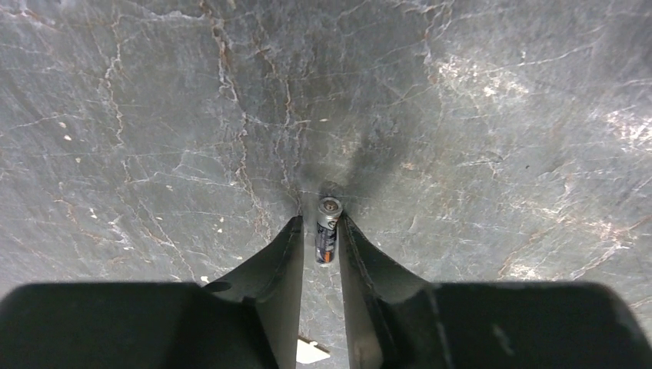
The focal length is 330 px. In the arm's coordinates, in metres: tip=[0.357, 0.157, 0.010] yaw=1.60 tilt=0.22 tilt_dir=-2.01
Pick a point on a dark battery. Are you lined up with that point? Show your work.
Dark battery: pixel (329, 209)
Where the gripper would land: (321, 223)
Error right in the picture ≈ 0.003 m
Error up in the picture ≈ 0.009 m
Picture right, in the arm's axes = (cos(yaw), sin(yaw)) = (cos(1.60), sin(1.60)) = (-0.029, 1.000)
Picture up, in the arm's axes = (-sin(yaw), cos(yaw)) = (-1.000, -0.029)
Move = error right × picture right + error up × picture up = 0.003 × (-0.029, 1.000) + 0.009 × (-1.000, -0.029) = (-0.009, 0.003) m
Target = tip + move = (0.357, 0.157) + (-0.009, 0.003) = (0.348, 0.160) m
Length of the move = √((-0.009)² + 0.003²) = 0.009 m
Lined up (within 0.02 m)? 0.009 < 0.02, so yes
